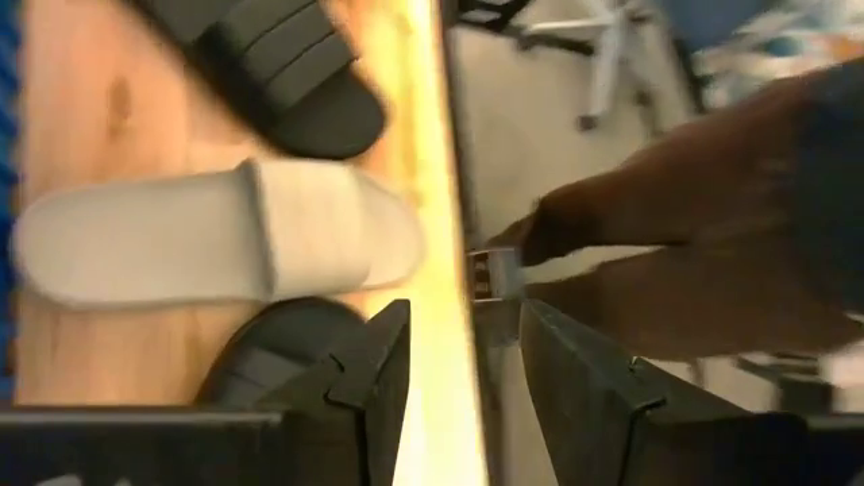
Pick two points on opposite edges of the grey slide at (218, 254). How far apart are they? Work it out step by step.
True size ≈ 9.0 cm
Endpoints: (215, 173), (220, 300)
Size in pixels = √((220 - 215)² + (300 - 173)²) = 127 px
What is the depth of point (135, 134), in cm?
30.6
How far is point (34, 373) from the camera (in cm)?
26.1
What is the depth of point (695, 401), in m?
0.060
